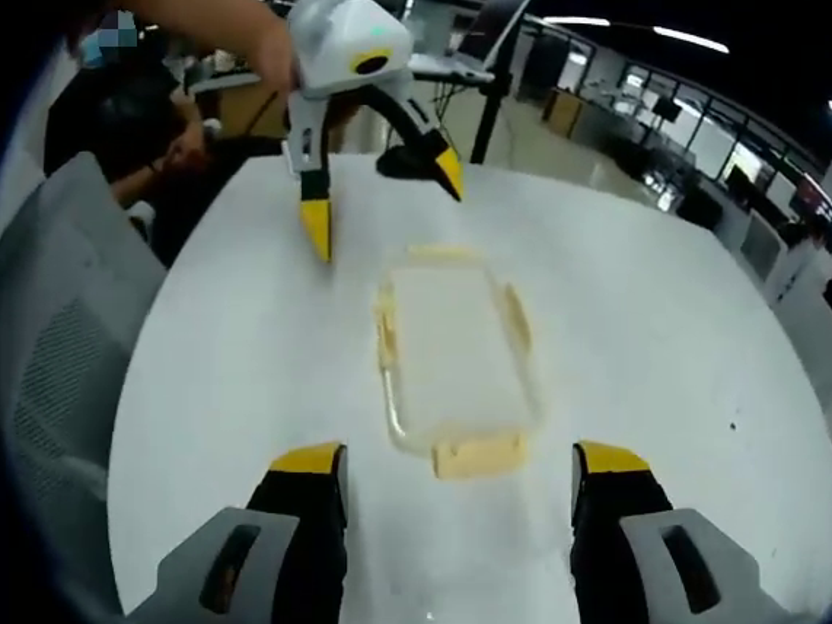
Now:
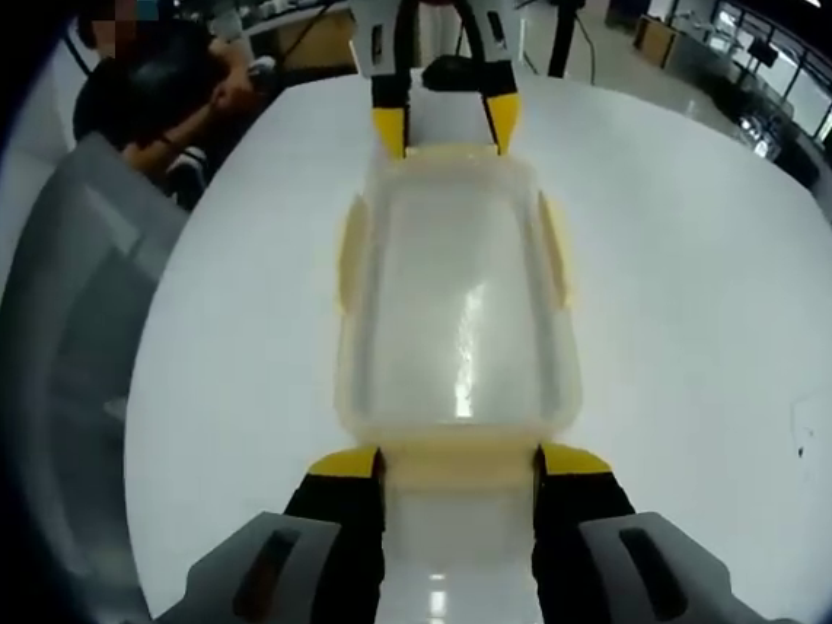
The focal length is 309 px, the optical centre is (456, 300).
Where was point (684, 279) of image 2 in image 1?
[601, 319]
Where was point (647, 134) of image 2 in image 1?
[562, 211]
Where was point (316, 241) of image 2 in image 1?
[313, 305]
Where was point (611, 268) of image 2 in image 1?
[546, 318]
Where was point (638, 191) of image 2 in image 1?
[559, 259]
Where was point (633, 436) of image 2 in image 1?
[588, 430]
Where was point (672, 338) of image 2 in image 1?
[600, 361]
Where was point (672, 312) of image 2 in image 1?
[596, 343]
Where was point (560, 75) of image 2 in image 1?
[480, 161]
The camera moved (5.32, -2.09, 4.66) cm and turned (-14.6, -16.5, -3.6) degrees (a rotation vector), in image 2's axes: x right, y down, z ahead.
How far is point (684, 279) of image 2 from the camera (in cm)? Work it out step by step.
In image 1: (601, 319)
Lens distortion: too large to triangulate
Estimated depth ≈ 19.1 cm
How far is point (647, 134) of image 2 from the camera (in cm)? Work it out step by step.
In image 1: (562, 211)
Lens distortion: too large to triangulate
Estimated depth ≈ 28.7 cm
